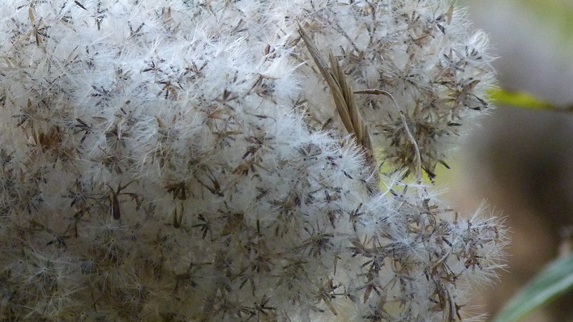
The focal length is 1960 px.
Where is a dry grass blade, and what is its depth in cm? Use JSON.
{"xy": [341, 98], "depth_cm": 22.7}
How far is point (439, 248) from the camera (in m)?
0.221
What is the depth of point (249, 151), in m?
0.210
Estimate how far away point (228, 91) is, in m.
0.212
